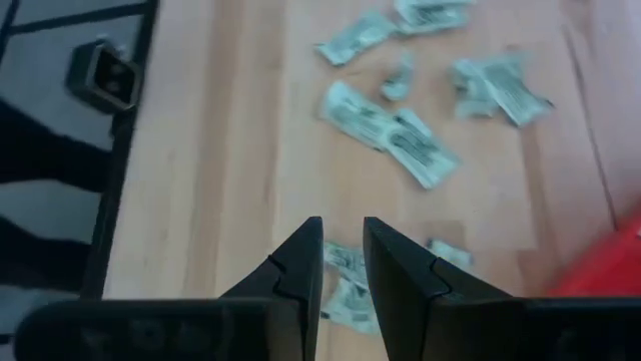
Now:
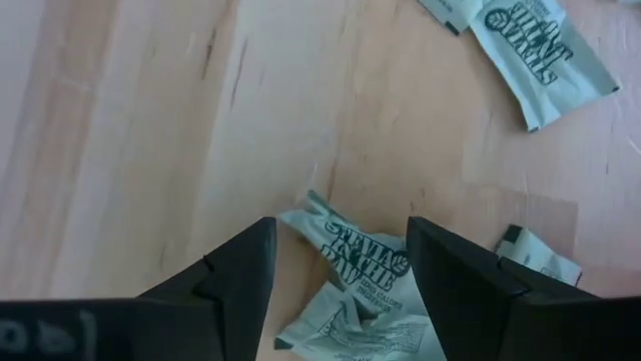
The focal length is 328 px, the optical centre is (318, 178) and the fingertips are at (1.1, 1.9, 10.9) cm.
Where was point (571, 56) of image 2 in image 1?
[438, 150]
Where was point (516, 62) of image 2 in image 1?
[411, 159]
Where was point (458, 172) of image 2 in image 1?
[395, 217]
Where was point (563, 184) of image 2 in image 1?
[451, 212]
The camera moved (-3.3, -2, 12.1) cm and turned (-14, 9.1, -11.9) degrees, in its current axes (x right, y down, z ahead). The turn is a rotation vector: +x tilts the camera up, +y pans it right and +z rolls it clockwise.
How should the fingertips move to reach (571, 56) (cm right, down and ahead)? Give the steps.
Match in image 1: (438, 150)
Lens distortion: small
Without the rotation = (438, 150) rotated by (14, -9.1, 11.9) degrees = (397, 90)
Shift in x = 397 - 571 = -174 px
Pixels from centre = 397 - 318 = 79 px
Depth = (focal length × move right - pixels from centre × move ahead) / shift = (328 × (-3.3) - 79 × 12.1) / (-174) = (-1082.4 - 955.9) / (-174) = -2038.3 / (-174) = 11.7 cm
Right of the camera ≈ 9.2 cm
Down from the camera ≈ -4.4 cm
Offset = (right, down, depth) - fingertips = (9.2, -4.4, 11.7) - (1.1, 1.9, 10.9) = (8.1, -6.3, 0.8) cm
Between the fingers? no
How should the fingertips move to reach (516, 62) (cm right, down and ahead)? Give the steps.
Match in image 1: (411, 159)
Lens distortion: small
Without the rotation = (411, 159) rotated by (14, -9.1, 11.9) degrees = (370, 93)
Shift in x = 370 - 516 = -146 px
Pixels from centre = 370 - 318 = 52 px
Depth = (focal length × move right - pixels from centre × move ahead) / shift = (328 × (-3.3) - 52 × 12.1) / (-146) = (-1082.4 - 629.2) / (-146) = -1711.6 / (-146) = 11.7 cm
Right of the camera = (x - centre x) × depth / focal length = (516 - 318) × 11.7 / 328 = 7.1 cm
Down from the camera = (y - centre y) × depth / focal length = (62 - 178) × 11.7 / 328 = -4.1 cm
Offset = (right, down, depth) - fingertips = (7.1, -4.1, 11.7) - (1.1, 1.9, 10.9) = (6.0, -6.0, 0.8) cm
Between the fingers? no
